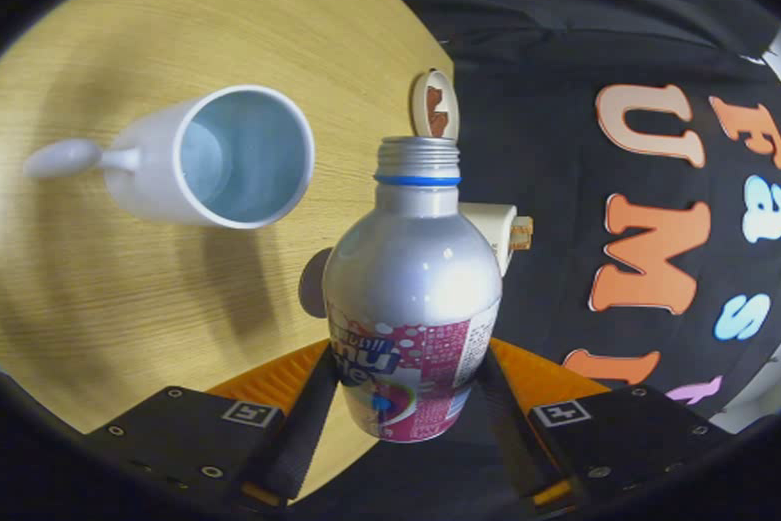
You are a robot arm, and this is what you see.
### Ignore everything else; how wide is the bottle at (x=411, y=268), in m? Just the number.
0.062

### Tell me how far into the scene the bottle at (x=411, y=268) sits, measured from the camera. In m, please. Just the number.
0.097

